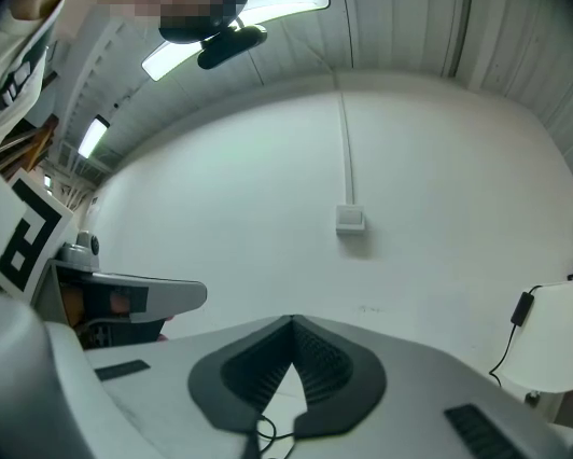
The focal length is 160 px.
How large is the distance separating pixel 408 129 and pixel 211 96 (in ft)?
4.862

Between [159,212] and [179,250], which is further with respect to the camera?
[159,212]

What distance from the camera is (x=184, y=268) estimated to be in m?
0.632

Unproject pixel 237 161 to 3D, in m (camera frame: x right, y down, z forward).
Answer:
(-0.240, -0.334, 0.749)

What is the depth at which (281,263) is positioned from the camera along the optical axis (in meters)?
0.518

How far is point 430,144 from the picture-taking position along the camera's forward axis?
49.2 centimetres

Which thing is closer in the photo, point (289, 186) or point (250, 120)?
point (289, 186)

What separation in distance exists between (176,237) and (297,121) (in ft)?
2.718

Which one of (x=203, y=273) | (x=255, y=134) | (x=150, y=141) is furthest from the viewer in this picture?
(x=150, y=141)

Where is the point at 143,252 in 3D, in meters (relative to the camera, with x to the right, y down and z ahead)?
(-0.826, 0.131, 0.767)

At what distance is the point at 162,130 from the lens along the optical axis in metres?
1.354

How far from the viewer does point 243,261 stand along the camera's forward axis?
560mm

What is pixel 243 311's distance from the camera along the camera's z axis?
498 mm

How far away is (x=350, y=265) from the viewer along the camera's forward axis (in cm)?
45.4

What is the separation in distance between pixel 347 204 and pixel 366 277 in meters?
0.240

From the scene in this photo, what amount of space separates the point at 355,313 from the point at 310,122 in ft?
2.667

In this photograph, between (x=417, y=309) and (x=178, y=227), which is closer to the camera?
(x=417, y=309)

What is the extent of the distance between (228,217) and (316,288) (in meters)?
0.434

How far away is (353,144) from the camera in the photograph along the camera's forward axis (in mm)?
589

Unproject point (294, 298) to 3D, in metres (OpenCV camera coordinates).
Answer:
(0.024, 0.210, 0.469)

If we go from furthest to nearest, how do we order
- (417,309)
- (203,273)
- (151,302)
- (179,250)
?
(179,250), (203,273), (417,309), (151,302)

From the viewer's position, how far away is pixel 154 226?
80.3cm

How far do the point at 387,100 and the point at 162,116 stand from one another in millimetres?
1951
